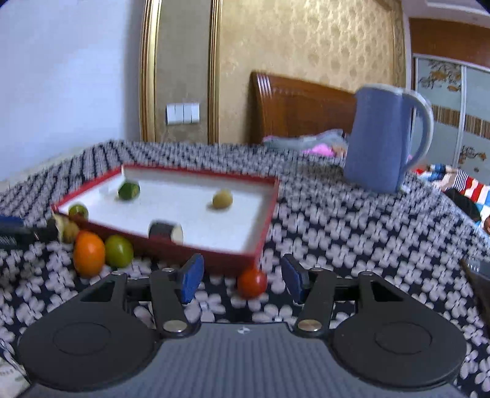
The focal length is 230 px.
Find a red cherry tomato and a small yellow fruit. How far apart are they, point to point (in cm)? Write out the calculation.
Red cherry tomato: pixel (252, 282), depth: about 18.6 cm
Small yellow fruit: pixel (222, 199), depth: about 32.1 cm
Offset in the image plane: about 8.1 cm
Depth offset = 32.1 - 18.6 = 13.5 cm
Straight-line distance = sqrt(offset in the image plane^2 + depth offset^2) = sqrt(8.1^2 + 13.5^2) = 15.7 cm
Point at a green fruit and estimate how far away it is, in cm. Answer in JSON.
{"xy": [118, 251], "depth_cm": 20.4}
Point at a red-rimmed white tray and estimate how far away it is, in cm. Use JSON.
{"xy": [266, 220], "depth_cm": 25.1}
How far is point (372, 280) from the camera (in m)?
0.076
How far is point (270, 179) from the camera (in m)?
0.357
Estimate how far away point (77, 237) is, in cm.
23.6
